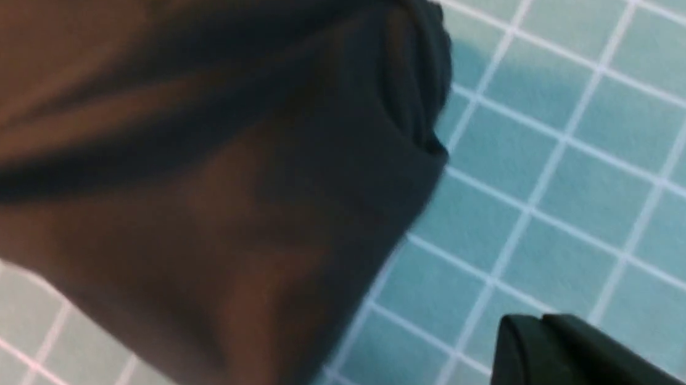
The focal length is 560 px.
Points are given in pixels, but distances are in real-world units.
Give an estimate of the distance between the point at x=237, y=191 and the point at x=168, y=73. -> Approximately 7.3 centimeters
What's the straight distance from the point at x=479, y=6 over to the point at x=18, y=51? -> Approximately 26.7 centimeters
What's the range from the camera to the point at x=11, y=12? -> Approximately 33.9 centimeters
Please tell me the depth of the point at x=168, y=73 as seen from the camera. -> Approximately 30.1 centimeters
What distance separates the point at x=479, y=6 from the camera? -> Approximately 30.6 centimeters
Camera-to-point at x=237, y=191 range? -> Approximately 29.8 centimeters
